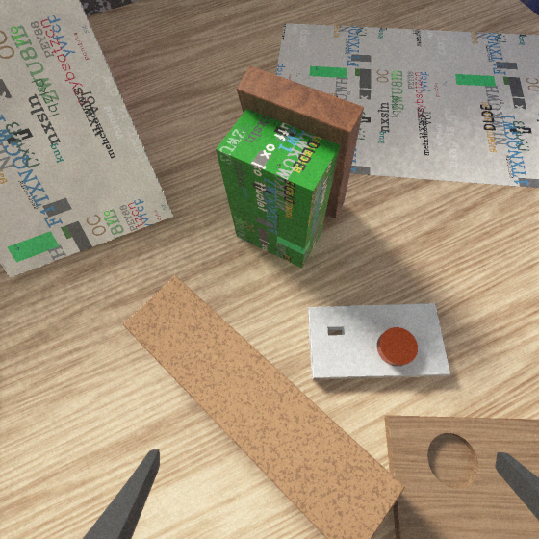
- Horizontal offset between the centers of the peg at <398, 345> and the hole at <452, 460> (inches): 3.0
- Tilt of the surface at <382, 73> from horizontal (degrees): 0
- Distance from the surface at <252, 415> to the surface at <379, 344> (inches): 4.0
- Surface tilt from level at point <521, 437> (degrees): 0
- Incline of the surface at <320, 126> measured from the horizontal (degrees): 81
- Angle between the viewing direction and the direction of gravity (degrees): 23
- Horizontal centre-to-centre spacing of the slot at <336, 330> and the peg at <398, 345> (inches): 1.7
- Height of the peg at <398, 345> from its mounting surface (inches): 0.3
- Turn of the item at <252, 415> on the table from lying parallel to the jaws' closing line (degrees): 42
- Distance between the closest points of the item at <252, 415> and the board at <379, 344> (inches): 0.6
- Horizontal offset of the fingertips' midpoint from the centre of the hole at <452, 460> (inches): 3.8
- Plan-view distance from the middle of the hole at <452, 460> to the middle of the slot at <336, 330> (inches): 4.2
